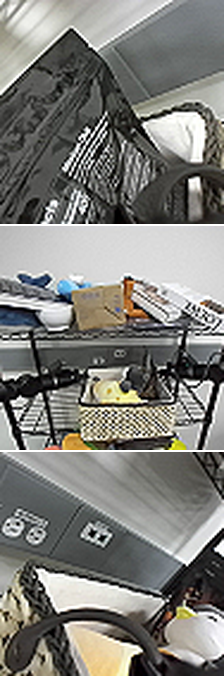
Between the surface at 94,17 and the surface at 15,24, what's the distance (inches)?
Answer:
6.7 inches.
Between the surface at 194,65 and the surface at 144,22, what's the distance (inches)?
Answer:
4.1 inches.
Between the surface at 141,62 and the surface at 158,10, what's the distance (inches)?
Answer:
3.2 inches.
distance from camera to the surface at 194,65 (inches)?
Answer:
12.8 inches.
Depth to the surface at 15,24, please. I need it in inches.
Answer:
16.0 inches.
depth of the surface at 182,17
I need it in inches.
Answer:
11.1 inches.
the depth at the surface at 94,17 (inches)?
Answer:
14.2 inches.
